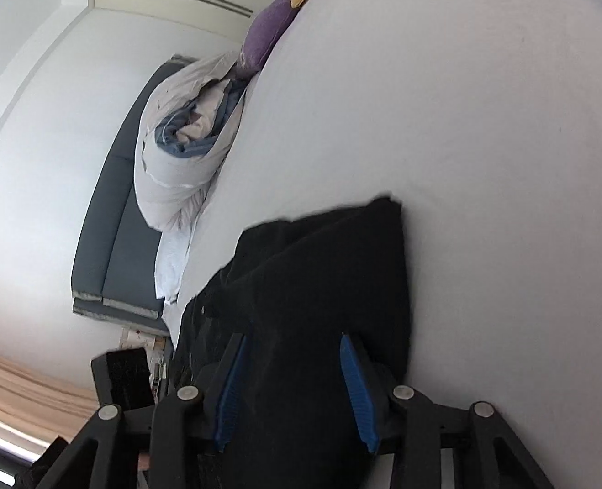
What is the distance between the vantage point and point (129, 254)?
58.28 inches

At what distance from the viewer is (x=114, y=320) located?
4.690 feet

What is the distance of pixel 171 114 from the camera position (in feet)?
2.756

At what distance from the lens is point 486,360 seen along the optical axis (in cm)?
7.3

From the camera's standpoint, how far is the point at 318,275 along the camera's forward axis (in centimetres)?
14.7

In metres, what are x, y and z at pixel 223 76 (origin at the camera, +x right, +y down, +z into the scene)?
(-0.321, -0.718, 1.016)

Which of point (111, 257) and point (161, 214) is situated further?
point (111, 257)

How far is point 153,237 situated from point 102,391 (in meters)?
1.534

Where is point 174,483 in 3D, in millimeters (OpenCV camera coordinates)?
(-27, 50, 39)

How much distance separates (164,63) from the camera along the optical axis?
5.569 ft

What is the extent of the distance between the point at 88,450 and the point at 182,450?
1.22 inches

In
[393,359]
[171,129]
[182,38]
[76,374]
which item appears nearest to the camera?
[393,359]

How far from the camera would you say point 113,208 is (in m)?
1.466

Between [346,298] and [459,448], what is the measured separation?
85 millimetres

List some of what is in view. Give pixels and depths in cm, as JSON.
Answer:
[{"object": "purple pillow", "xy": [265, 32], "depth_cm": 80.5}, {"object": "dark grey sofa", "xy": [119, 233], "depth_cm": 146.7}]

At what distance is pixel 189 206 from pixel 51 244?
1.259 meters

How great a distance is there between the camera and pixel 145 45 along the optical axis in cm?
169.0

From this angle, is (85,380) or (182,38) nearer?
(85,380)
